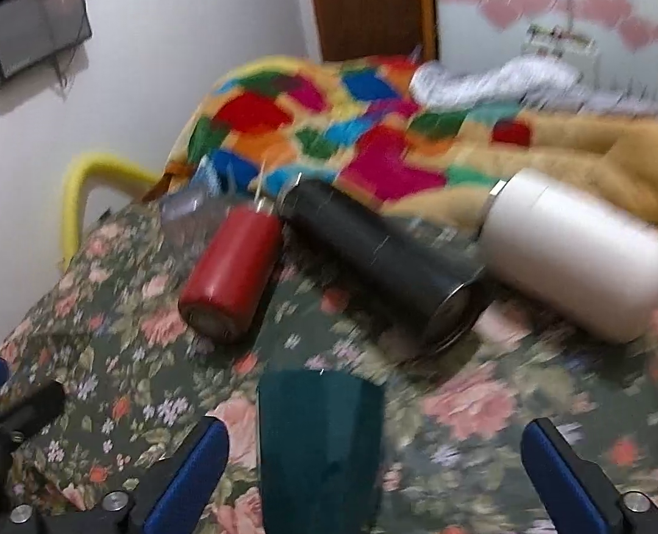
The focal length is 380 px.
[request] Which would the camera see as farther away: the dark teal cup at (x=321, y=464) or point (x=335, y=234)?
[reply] Point (x=335, y=234).
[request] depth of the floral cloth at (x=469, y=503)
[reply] About 169 millimeters.
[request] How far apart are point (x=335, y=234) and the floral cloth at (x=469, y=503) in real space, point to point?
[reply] About 203 millimeters.
